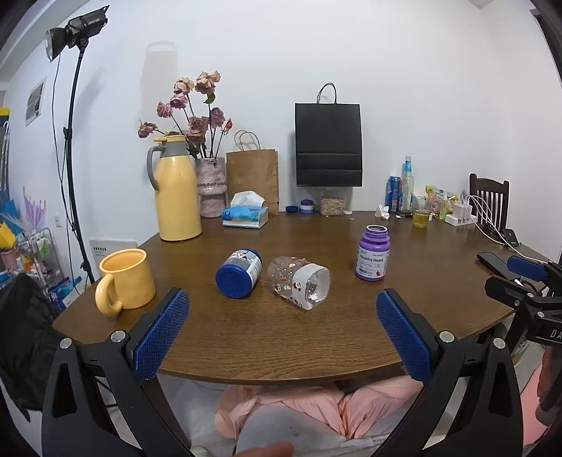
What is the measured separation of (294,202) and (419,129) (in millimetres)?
715

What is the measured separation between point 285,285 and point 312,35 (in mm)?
1028

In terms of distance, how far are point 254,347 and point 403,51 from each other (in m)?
1.293

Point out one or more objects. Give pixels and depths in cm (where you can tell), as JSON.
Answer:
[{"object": "thermos", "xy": [177, 192], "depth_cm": 56.7}, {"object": "yellow mug", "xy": [126, 280], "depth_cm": 28.1}, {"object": "round wooden table", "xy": [284, 341], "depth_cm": 26.1}, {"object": "clear glass cup", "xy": [300, 284]}, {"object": "purple bottle", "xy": [373, 254], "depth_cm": 37.7}, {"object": "blue-lidded jar", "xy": [239, 273], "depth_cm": 33.3}]

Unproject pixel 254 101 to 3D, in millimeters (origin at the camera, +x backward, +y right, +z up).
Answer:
(-814, -109, 526)

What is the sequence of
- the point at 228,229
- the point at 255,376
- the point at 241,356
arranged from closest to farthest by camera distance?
the point at 255,376
the point at 241,356
the point at 228,229

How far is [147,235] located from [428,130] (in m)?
1.505

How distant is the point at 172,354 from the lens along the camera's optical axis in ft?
0.731

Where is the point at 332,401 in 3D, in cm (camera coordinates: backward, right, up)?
(-28.6, 8.8, -29.6)

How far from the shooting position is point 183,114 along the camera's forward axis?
2.658ft

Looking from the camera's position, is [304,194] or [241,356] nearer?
[241,356]

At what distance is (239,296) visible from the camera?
1.142 feet

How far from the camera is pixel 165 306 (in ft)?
0.283

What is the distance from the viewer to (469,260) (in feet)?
1.413

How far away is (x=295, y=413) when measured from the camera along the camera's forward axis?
0.278 m

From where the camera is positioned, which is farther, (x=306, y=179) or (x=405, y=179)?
(x=405, y=179)

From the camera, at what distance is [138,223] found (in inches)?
38.00

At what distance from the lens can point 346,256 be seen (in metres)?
0.505
